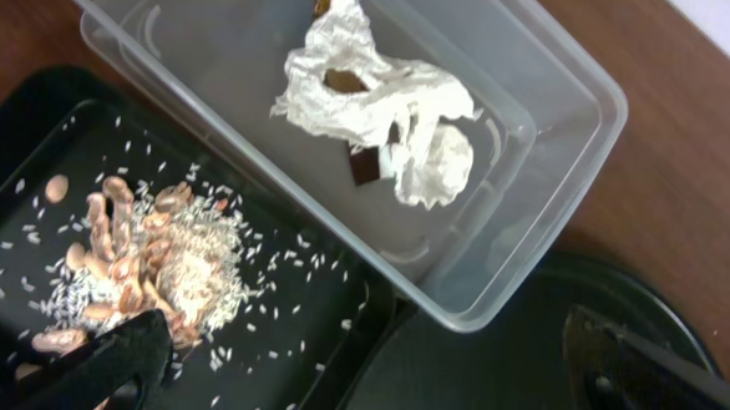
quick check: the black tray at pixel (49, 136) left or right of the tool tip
I'm going with left.
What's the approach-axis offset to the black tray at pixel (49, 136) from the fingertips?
About 18.9 cm.
